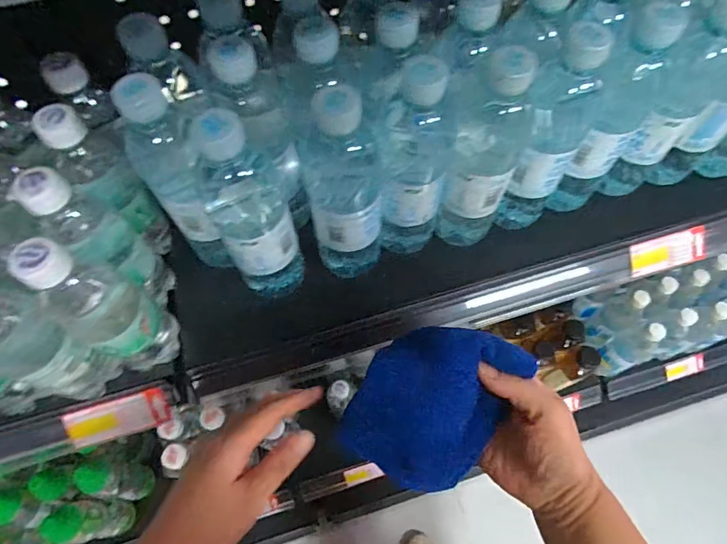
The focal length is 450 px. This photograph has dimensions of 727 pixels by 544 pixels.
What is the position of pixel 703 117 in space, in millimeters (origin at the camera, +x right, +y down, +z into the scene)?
(323, -147, 431)

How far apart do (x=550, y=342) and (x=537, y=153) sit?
0.615 m

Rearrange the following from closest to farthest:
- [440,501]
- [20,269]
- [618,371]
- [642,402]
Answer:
[20,269], [618,371], [440,501], [642,402]

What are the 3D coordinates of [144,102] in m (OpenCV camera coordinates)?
(-0.154, -0.119, 0.319)

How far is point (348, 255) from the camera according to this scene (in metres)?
0.482

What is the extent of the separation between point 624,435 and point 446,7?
1.625 meters

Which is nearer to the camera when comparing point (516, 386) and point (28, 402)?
point (516, 386)

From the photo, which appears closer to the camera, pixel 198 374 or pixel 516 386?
pixel 516 386

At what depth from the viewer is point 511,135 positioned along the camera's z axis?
367mm

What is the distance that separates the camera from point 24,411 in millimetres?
421

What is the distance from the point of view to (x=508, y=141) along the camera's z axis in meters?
0.370

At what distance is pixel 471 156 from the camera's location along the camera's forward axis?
37.6 centimetres

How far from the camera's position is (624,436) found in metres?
1.543

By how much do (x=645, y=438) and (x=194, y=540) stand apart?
1.632 m

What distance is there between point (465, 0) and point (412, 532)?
1.247 m

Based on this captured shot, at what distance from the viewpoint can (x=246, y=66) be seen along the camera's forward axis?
1.090 ft

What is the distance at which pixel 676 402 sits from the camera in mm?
1392

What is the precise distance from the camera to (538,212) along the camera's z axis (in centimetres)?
50.3

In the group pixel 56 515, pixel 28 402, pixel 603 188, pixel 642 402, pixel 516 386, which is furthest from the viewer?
pixel 642 402

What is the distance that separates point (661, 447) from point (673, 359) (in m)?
0.674

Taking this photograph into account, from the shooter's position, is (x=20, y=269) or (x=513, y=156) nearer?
(x=20, y=269)

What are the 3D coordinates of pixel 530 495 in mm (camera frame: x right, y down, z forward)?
(129, 173, 350)

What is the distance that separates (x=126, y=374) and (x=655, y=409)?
4.944ft
